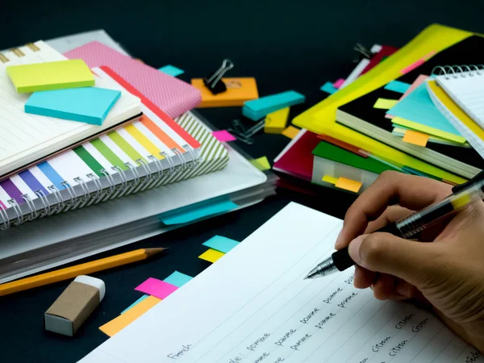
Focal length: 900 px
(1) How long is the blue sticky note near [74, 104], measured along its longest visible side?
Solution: Around 0.078 m
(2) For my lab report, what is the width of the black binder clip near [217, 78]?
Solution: Around 0.022 m
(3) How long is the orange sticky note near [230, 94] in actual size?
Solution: Around 0.059 m
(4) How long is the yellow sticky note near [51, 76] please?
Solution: Around 0.074 m
